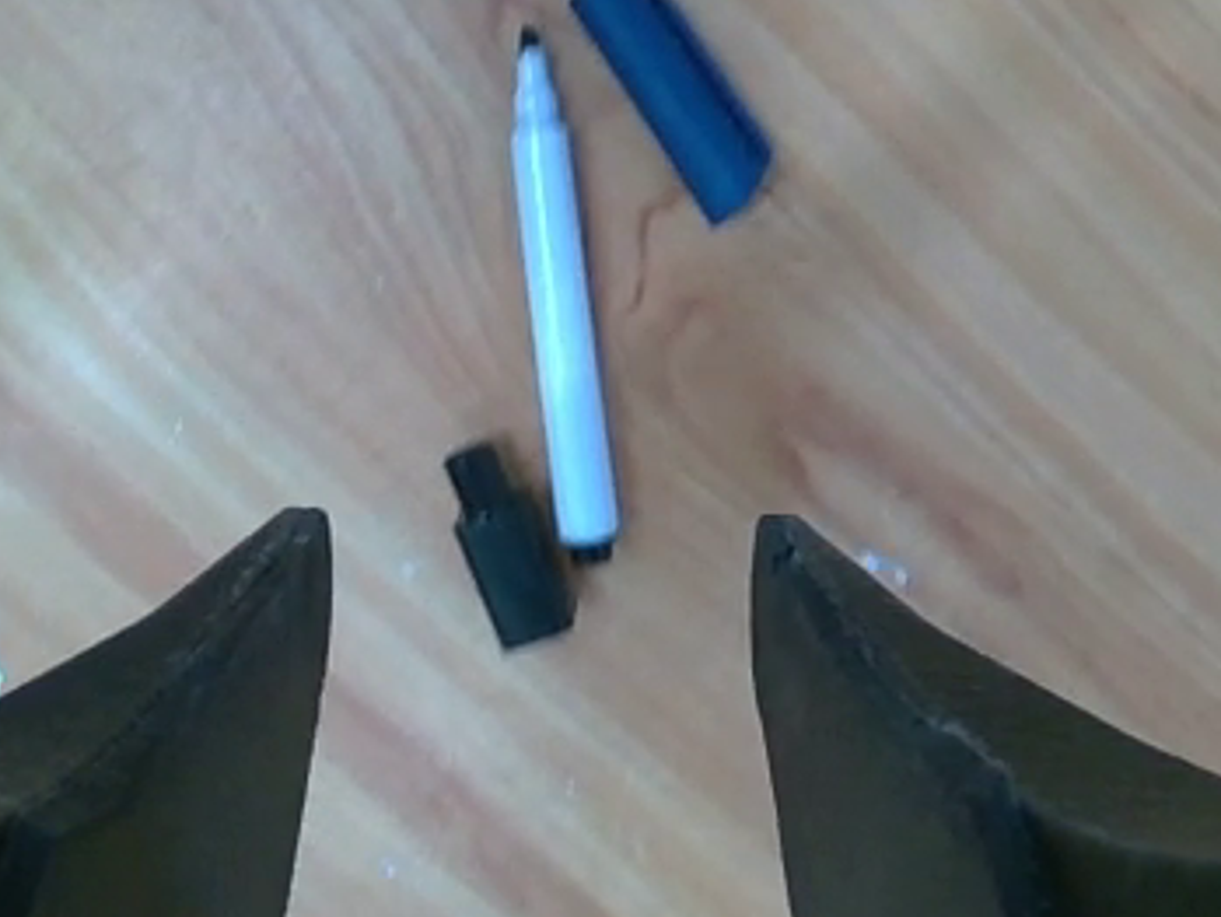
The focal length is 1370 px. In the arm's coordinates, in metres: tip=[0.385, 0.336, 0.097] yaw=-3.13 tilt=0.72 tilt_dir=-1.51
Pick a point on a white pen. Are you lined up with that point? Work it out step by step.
White pen: at (586, 512)
Spot straight below the gripper: (530, 412)
Error right in the picture: about 0.009 m
Error up in the picture: about -0.015 m
Picture right, in the arm's axes = (cos(yaw), sin(yaw)) = (cos(-3.13), sin(-3.13)) = (-1.000, -0.012)
Picture up, in the arm's axes = (-sin(yaw), cos(yaw)) = (0.012, -1.000)
Move = error right * picture right + error up * picture up = 0.009 * (-1.000, -0.012) + (-0.015) * (0.012, -1.000) = (-0.009, 0.015) m
Target = tip + move = (0.385, 0.336) + (-0.009, 0.015) = (0.376, 0.351) m
Length of the move = sqrt((-0.009)^2 + 0.015^2) = 0.017 m
Lined up (within 0.02 m)? 0.017 < 0.02, so yes
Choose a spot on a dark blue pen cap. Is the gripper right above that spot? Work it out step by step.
Dark blue pen cap: at (673, 78)
Spot straight below the gripper: (530, 412)
Error right in the picture: about 0.022 m
Error up in the picture: about 0.054 m
Picture right, in the arm's axes = (cos(yaw), sin(yaw)) = (cos(-3.13), sin(-3.13)) = (-1.000, -0.012)
Picture up, in the arm's axes = (-sin(yaw), cos(yaw)) = (0.012, -1.000)
Move = error right * picture right + error up * picture up = 0.022 * (-1.000, -0.012) + 0.054 * (0.012, -1.000) = (-0.021, -0.054) m
Target = tip + move = (0.385, 0.336) + (-0.021, -0.054) = (0.364, 0.282) m
Length of the move = sqrt((-0.021)^2 + (-0.054)^2) = 0.058 m
Lined up (within 0.02 m)? 0.058 >= 0.02, so no
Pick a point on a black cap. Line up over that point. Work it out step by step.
Black cap: at (509, 551)
Spot straight below the gripper: (530, 412)
Error right in the picture: about -0.003 m
Error up in the picture: about -0.021 m
Picture right, in the arm's axes = (cos(yaw), sin(yaw)) = (cos(-3.13), sin(-3.13)) = (-1.000, -0.012)
Picture up, in the arm's axes = (-sin(yaw), cos(yaw)) = (0.012, -1.000)
Move = error right * picture right + error up * picture up = -0.003 * (-1.000, -0.012) + (-0.021) * (0.012, -1.000) = (0.003, 0.021) m
Target = tip + move = (0.385, 0.336) + (0.003, 0.021) = (0.388, 0.357) m
Length of the move = sqrt(0.003^2 + 0.021^2) = 0.021 m
Lined up to begin with (within 0.02 m)? 0.021 >= 0.02, so no
